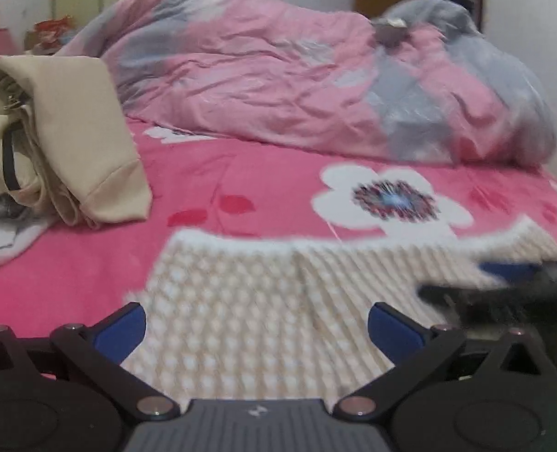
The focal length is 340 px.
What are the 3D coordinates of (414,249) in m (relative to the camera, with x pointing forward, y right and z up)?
(0.262, 0.110, -0.019)

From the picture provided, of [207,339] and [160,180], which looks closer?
[207,339]

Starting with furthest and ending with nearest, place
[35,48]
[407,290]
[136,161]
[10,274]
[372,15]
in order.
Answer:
1. [372,15]
2. [35,48]
3. [136,161]
4. [10,274]
5. [407,290]

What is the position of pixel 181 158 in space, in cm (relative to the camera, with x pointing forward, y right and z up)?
(54.5, -15.9, 11.2)

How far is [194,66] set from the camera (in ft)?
2.43

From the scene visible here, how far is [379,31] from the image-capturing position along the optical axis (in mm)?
788

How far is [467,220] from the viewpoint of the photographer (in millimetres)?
451

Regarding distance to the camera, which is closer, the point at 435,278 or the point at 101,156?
the point at 435,278

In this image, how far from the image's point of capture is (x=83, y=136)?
35.3 cm

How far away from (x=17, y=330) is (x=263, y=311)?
0.20 meters

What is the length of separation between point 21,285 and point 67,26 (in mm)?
1969

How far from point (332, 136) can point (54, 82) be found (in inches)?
18.11

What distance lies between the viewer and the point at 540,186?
628mm

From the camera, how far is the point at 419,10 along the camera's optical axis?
0.74 metres

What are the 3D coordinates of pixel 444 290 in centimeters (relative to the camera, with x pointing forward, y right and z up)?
(20.9, 11.2, -4.3)

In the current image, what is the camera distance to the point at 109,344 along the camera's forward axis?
0.10 m

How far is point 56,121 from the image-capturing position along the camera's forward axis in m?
0.32

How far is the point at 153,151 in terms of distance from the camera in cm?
57.3

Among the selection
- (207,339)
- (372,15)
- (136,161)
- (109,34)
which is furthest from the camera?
(372,15)

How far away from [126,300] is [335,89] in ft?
1.95

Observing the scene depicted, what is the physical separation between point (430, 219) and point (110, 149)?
0.43 m

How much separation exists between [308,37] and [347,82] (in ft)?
0.75

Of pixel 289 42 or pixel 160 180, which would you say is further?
pixel 289 42
